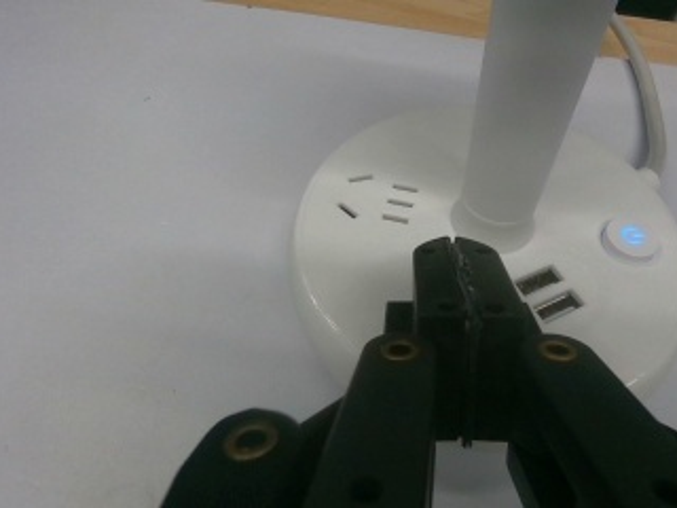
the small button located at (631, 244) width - 1.7 cm
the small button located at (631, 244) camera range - 13.1 cm
